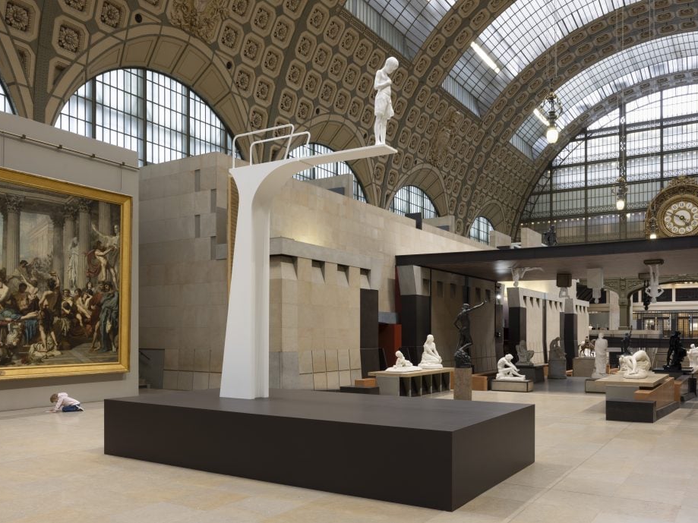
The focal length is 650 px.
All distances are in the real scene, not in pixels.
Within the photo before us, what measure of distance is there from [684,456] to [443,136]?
37169mm

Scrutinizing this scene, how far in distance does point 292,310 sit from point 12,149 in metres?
8.55

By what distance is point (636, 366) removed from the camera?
16361 mm

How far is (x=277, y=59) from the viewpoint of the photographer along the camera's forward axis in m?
30.7

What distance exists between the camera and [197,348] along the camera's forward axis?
20.5 metres

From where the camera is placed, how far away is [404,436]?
23.9 feet

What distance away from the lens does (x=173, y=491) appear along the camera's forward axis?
779 cm

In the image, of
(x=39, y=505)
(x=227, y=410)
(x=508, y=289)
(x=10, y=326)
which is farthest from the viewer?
(x=508, y=289)

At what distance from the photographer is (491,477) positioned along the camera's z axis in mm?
8067

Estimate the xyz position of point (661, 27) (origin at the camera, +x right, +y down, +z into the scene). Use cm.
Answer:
(2360, -1765, 4923)

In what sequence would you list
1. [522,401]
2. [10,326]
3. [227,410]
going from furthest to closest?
[522,401]
[10,326]
[227,410]

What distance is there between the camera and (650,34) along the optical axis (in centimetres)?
5060

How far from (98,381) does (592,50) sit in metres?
47.3

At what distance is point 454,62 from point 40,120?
2760cm

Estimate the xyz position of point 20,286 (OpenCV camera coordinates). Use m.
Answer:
(-7.66, 0.59, 15.33)

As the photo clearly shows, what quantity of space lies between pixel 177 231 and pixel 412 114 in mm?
23589

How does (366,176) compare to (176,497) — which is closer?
(176,497)

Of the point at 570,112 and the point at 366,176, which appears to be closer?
the point at 366,176

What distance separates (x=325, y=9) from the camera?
3104 centimetres

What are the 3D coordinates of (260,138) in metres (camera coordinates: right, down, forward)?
(-4.05, -5.61, 29.89)

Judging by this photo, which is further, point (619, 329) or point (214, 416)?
point (619, 329)

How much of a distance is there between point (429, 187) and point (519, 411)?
130ft

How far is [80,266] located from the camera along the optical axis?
1686 cm
